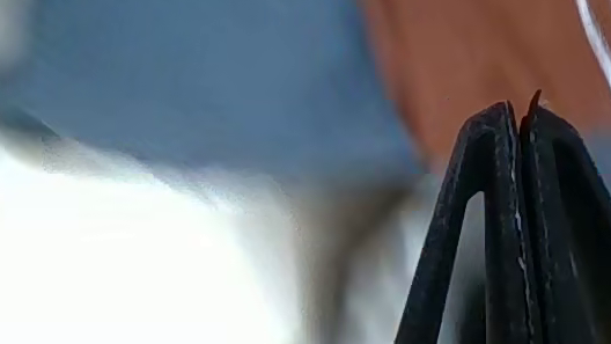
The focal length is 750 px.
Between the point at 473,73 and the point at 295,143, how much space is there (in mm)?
88

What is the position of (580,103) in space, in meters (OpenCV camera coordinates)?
(0.132, -0.033, 0.349)

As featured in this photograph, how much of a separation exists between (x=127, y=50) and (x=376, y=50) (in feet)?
0.353

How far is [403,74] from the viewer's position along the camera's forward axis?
1.096 ft

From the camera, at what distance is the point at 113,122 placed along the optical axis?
1.190 feet

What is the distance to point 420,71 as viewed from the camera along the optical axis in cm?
33.3

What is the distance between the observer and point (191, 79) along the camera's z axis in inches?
13.71

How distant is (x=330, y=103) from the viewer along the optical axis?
346mm

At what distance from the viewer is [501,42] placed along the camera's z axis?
13.08 inches

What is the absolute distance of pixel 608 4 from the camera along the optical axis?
331mm

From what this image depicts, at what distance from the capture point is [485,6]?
1.070 ft

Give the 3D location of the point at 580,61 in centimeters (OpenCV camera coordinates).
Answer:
(12.9, -5.2, 34.0)

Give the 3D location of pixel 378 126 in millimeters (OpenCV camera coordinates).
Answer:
(34, -21, 349)

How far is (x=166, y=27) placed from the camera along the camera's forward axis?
33.9 centimetres
